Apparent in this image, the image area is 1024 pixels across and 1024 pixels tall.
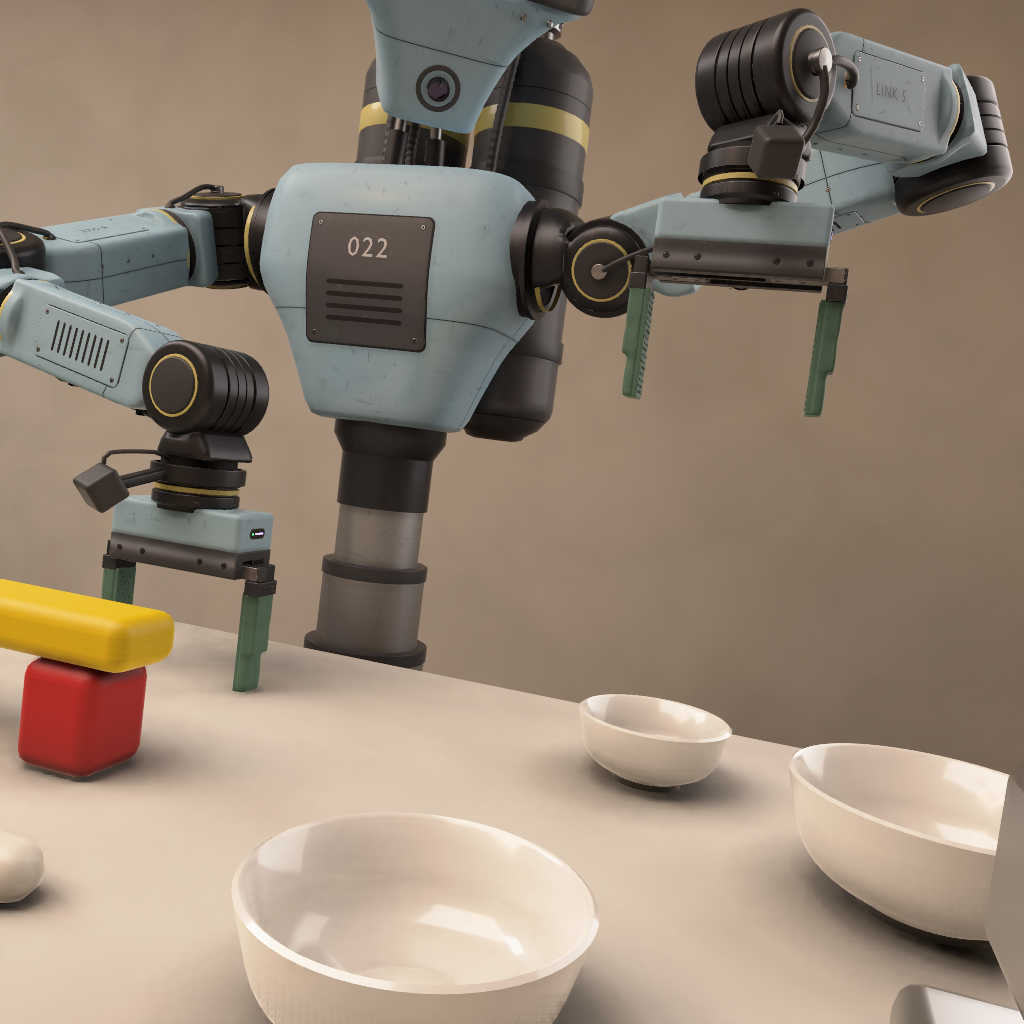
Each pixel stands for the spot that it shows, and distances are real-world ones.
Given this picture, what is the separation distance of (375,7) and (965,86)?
0.54 metres

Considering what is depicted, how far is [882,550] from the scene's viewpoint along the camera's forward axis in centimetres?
232.5

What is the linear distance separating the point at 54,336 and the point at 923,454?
2084 millimetres

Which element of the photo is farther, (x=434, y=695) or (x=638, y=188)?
(x=638, y=188)

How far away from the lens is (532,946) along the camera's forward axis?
34.3 cm

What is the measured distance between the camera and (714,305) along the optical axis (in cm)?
243.1

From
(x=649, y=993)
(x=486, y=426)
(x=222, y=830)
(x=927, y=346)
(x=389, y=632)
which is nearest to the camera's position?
(x=649, y=993)

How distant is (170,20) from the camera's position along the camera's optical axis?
2.89 meters

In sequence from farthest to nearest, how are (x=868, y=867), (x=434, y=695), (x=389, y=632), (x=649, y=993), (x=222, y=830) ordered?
1. (x=389, y=632)
2. (x=434, y=695)
3. (x=222, y=830)
4. (x=868, y=867)
5. (x=649, y=993)

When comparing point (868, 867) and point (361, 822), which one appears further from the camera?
point (868, 867)

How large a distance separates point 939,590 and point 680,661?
667mm

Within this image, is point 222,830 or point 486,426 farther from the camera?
point 486,426

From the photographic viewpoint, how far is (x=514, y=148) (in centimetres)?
109.6

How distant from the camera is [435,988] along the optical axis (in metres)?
0.26

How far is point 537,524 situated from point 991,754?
127.4cm

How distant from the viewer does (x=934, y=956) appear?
419 millimetres

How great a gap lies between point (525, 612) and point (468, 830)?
2232 millimetres

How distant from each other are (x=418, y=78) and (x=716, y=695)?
1880 mm

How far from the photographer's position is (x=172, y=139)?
2901mm

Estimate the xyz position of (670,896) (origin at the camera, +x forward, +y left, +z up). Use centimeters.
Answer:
(44.6, -7.6, -18.5)

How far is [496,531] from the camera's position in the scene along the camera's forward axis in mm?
2620

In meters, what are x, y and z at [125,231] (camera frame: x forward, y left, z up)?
(0.948, 0.395, 0.287)

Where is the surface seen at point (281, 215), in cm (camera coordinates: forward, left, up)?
(100.0, 24.9, 32.0)
